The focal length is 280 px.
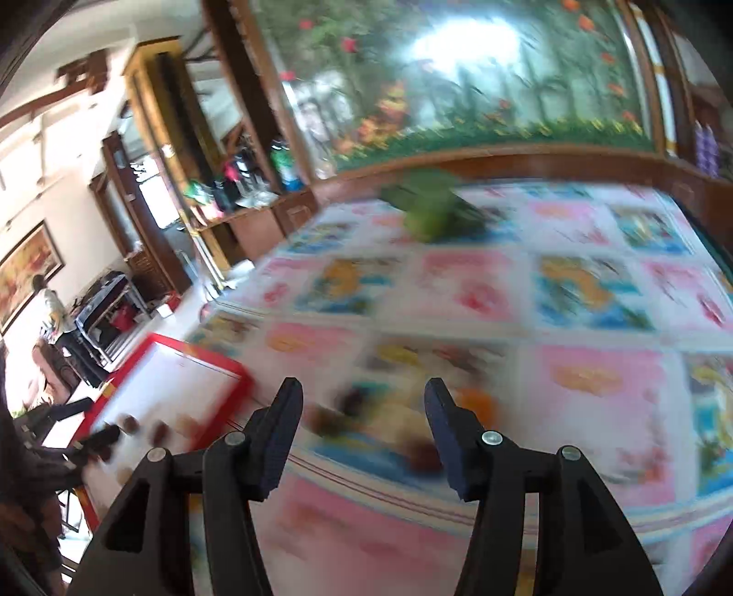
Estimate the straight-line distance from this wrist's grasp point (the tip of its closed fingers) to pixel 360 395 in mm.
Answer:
89

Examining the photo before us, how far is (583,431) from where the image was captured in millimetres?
123

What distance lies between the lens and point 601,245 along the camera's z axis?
24.6 centimetres

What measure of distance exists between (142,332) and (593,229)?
378.1cm

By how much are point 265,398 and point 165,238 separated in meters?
3.680

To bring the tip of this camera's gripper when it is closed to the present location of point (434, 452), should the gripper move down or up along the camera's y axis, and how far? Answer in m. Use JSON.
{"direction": "down", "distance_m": 0.052}

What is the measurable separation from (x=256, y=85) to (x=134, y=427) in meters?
1.743

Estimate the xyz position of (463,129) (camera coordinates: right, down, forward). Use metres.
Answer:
(0.427, -0.765, 0.966)

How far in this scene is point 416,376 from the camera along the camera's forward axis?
0.209m

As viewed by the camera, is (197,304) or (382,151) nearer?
(382,151)

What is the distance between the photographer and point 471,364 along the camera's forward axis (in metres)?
0.200

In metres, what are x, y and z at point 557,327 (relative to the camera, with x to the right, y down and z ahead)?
(0.160, 0.014, 0.193)

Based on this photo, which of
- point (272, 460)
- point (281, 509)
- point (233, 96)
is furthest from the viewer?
point (233, 96)

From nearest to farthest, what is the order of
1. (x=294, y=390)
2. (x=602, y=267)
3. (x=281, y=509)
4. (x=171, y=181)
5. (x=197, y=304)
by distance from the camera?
(x=294, y=390) < (x=281, y=509) < (x=602, y=267) < (x=171, y=181) < (x=197, y=304)

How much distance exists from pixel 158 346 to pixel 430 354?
405 millimetres

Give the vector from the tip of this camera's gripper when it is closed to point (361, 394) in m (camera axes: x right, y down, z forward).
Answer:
(-0.002, 0.029, 0.085)

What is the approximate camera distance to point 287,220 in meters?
1.432

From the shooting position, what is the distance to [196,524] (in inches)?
5.64

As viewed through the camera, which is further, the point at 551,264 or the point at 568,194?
the point at 568,194

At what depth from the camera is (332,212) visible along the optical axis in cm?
62.3

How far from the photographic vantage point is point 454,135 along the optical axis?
99.7 cm

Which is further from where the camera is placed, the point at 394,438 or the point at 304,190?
the point at 304,190

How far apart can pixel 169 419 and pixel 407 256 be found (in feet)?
1.151

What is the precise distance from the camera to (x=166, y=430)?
217 millimetres

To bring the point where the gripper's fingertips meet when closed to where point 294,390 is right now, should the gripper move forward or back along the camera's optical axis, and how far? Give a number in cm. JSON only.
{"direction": "back", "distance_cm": 2.3}

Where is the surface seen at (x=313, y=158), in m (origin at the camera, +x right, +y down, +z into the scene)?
(-0.263, -0.793, 1.318)

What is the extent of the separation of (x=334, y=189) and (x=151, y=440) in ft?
4.418
